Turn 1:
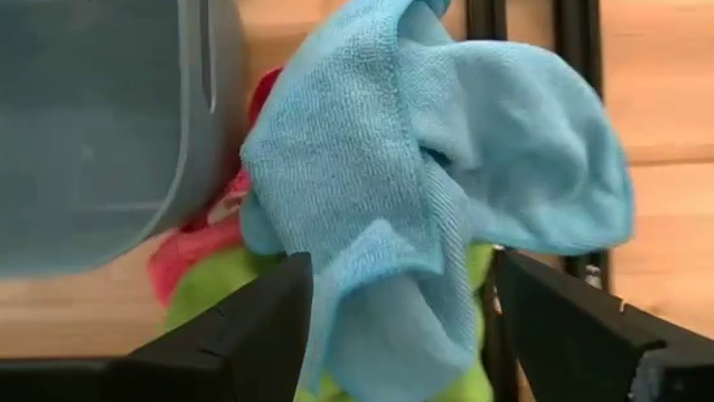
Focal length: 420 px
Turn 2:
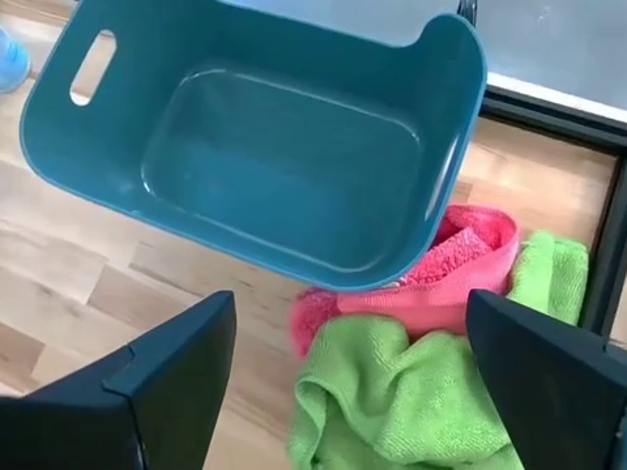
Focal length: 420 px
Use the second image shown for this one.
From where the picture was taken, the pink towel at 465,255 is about 29.4 centimeters away.
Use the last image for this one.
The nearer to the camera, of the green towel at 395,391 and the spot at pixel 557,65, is the green towel at 395,391.
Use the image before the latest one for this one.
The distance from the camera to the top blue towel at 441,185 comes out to 18.2 centimeters.
